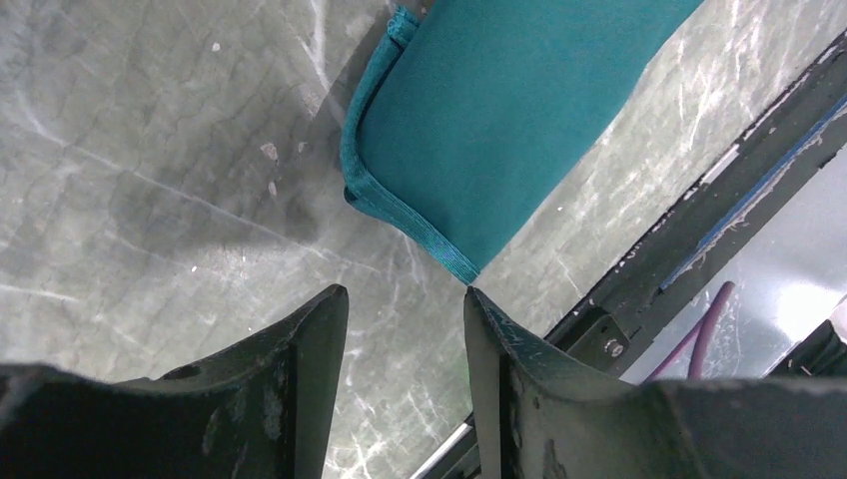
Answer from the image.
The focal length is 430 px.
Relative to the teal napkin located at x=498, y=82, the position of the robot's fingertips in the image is lower.
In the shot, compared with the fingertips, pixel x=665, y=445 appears lower.
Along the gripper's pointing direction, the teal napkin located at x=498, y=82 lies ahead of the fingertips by 5.0 centimetres.
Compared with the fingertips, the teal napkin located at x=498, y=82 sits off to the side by 3.1 centimetres to the right.
